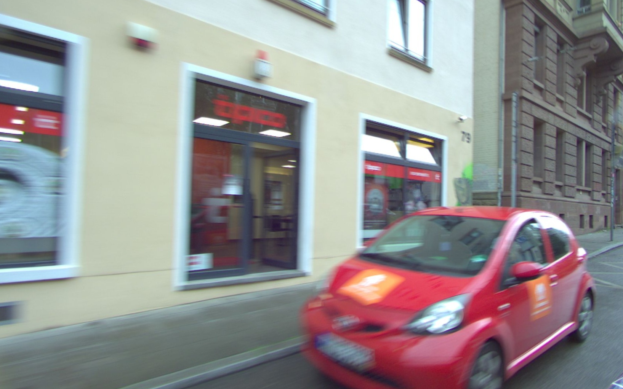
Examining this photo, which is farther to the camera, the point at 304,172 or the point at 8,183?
the point at 304,172

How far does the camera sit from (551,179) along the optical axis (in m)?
13.2

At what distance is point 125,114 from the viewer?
15.2 ft

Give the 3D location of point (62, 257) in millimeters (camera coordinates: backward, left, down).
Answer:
(-4202, 2715, 666)

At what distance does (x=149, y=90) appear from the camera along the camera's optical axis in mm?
4818

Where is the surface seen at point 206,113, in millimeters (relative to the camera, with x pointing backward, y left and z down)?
(-8684, 2379, -1771)

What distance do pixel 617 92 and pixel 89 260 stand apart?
82.7 ft

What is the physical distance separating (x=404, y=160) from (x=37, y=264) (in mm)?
6515

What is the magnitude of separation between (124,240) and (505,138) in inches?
462

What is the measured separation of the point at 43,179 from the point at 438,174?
7.67 metres

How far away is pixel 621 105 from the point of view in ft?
64.7

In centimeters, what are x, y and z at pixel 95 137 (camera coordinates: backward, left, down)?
(-444, 250, -64)

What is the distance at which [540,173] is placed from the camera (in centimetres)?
1321

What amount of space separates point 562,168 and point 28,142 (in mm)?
16515

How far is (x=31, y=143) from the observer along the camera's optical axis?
413 centimetres

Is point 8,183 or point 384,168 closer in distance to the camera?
point 8,183

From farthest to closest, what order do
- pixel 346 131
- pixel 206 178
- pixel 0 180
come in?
pixel 206 178, pixel 346 131, pixel 0 180

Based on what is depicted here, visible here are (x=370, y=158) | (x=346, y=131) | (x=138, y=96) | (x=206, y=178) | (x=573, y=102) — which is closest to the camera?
(x=138, y=96)

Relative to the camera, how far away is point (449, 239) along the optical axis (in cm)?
435

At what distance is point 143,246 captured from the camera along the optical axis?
4.74m

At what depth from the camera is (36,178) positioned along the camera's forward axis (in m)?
4.14

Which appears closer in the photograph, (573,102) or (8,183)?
(8,183)

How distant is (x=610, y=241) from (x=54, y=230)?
15.4 meters
